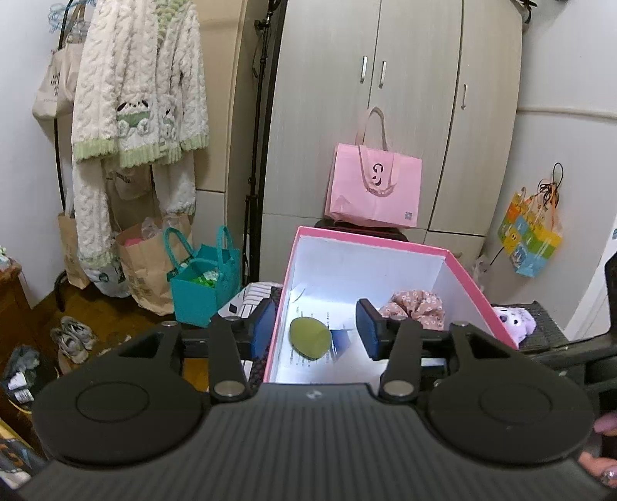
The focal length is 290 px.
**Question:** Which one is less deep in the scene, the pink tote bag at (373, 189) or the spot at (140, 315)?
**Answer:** The pink tote bag at (373, 189).

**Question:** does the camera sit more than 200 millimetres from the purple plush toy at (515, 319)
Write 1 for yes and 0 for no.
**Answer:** 1

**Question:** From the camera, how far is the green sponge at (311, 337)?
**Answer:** 291 millimetres.

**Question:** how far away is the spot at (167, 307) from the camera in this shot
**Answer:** 957 millimetres.

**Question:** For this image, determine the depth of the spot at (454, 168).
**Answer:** 1054 millimetres.

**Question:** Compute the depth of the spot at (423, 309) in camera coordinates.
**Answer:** 295 millimetres.

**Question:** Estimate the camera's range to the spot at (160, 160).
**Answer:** 827 millimetres.

